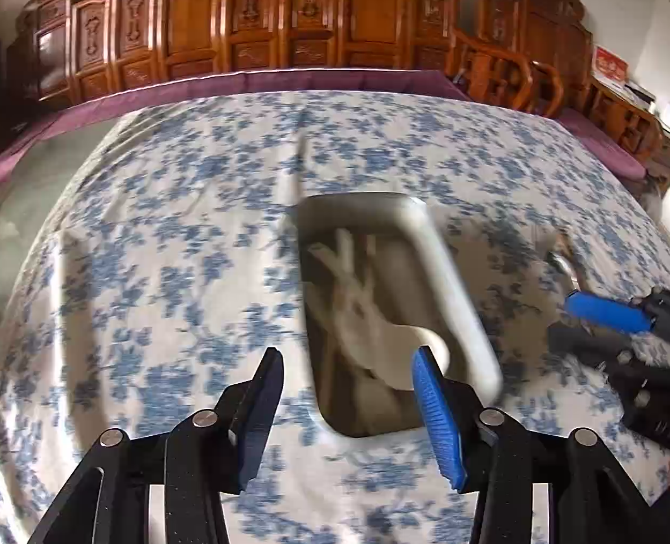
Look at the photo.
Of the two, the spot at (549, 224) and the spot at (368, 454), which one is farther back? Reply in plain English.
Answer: the spot at (549, 224)
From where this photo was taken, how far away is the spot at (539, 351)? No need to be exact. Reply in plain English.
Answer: I'd estimate 260 mm.
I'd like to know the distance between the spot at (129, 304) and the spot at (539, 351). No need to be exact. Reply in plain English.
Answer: Best guess: 390 mm.
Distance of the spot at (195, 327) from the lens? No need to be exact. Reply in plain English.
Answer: Close to 262 mm.
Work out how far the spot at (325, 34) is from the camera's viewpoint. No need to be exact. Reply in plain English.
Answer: 1013 mm or so.
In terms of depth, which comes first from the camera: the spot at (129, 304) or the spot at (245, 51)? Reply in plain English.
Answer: Should be the spot at (129, 304).
